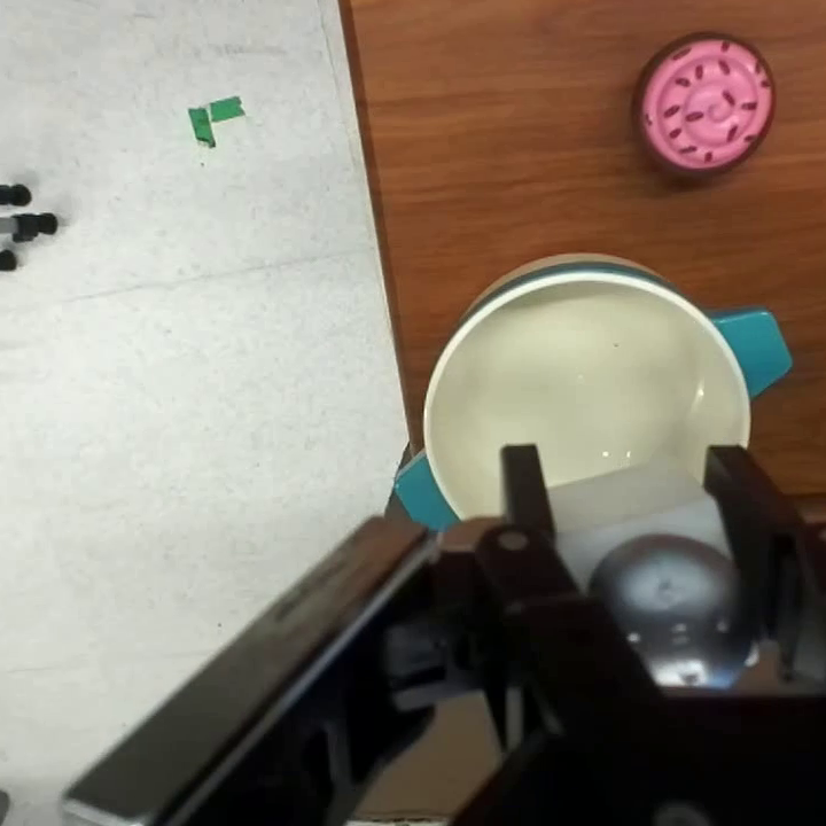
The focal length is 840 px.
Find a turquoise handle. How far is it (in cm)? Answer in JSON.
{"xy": [746, 325], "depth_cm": 30.4}
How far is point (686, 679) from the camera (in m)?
0.136
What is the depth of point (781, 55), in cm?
32.4
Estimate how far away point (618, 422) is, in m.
0.341
